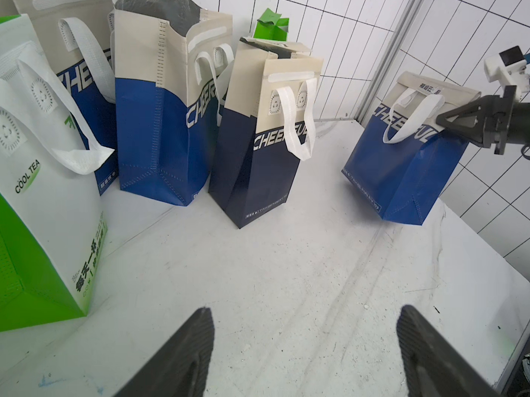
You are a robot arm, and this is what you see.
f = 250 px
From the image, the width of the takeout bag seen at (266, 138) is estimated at 15 centimeters.
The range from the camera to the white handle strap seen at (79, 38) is 31 centimeters.
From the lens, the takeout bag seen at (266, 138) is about 36 centimeters away.
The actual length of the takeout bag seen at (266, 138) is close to 28 centimeters.
